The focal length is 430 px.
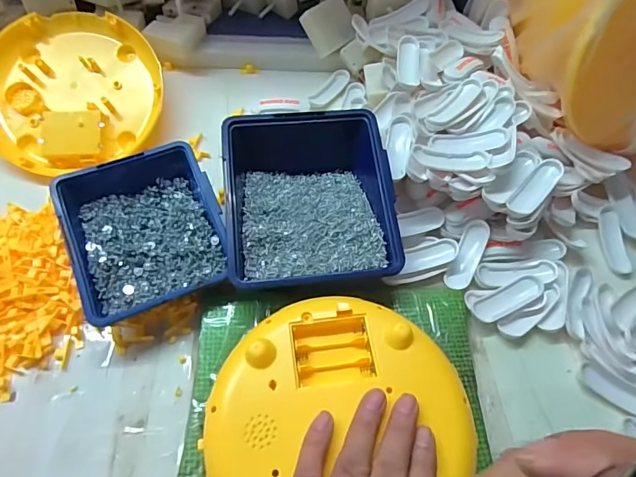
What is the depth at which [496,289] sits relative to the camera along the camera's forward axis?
0.39 metres

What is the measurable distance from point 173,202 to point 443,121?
0.27 metres

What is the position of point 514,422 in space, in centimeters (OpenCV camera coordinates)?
(15.8, 14.8, 34.3)

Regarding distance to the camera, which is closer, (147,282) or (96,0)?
(147,282)

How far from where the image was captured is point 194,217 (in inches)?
15.05

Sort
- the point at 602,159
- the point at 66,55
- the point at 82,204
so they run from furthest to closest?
the point at 66,55, the point at 602,159, the point at 82,204

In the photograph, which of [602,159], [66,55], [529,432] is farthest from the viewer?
[66,55]

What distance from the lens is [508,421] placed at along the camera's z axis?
34.3 centimetres

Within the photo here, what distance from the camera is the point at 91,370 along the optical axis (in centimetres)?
34.6

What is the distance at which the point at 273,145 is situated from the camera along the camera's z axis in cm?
44.0

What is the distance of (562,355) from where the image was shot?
373mm

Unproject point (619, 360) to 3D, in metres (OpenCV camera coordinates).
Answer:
(0.255, 0.104, 0.362)

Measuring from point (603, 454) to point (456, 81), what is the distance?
38.2cm

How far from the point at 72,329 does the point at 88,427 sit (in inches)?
3.21

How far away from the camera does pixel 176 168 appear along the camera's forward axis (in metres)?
0.41

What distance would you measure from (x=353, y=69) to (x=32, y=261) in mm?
402

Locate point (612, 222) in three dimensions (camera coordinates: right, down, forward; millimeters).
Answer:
(299, -16, 434)

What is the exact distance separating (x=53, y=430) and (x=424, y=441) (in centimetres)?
27.2

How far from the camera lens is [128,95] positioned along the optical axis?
488 millimetres

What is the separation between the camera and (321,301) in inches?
13.30

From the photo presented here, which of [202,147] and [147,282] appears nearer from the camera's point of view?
[147,282]

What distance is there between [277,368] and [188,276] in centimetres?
11.4

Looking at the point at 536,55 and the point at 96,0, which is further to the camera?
the point at 96,0
